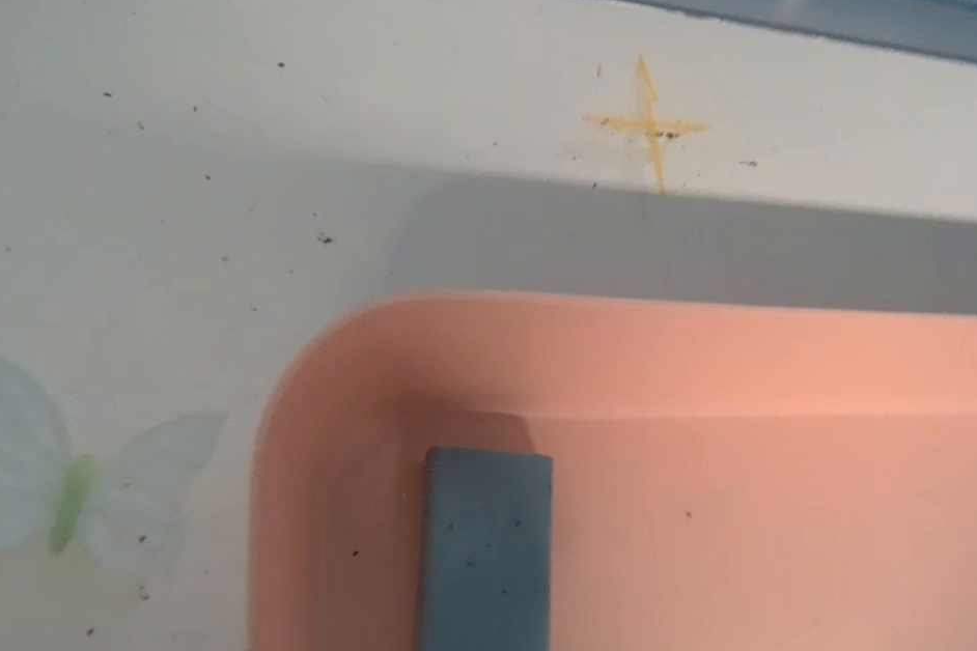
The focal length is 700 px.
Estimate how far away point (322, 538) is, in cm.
13.0
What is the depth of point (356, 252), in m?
0.148
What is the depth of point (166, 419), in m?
0.130
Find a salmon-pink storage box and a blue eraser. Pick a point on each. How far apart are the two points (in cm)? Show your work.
Salmon-pink storage box: at (841, 626), depth: about 16.0 cm
Blue eraser: at (482, 634), depth: about 13.2 cm
Gap across the image: about 8.0 cm
Depth gap = 16.0 - 13.2 = 2.8 cm
Distance = sqrt(gap across the image^2 + depth gap^2) = sqrt(8.0^2 + 2.8^2) = 8.5 cm
